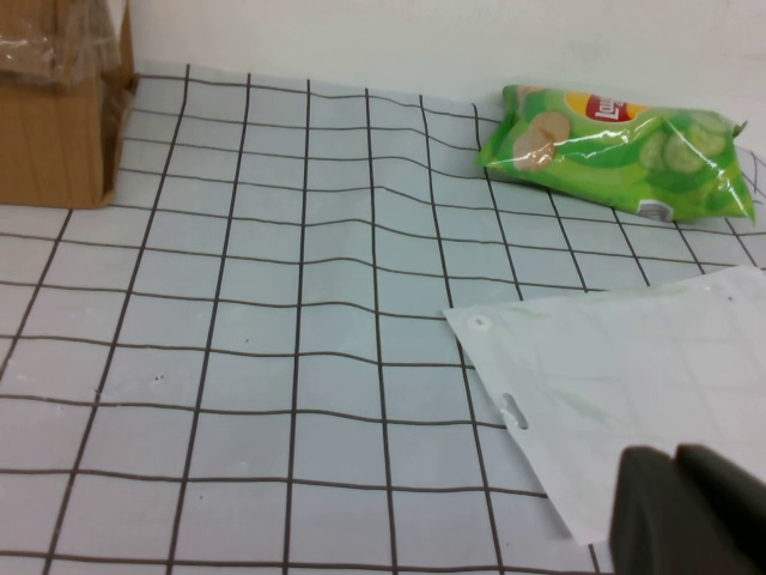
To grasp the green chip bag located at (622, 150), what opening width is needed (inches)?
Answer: 3.4 in wide.
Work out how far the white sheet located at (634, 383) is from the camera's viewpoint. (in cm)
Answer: That's 46.8 cm.
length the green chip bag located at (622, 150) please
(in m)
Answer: It comes to about 0.209 m.
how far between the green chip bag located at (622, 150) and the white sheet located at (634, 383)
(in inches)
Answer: Somewhere around 9.4 in.
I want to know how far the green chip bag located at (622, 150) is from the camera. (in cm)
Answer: That's 61.7 cm.
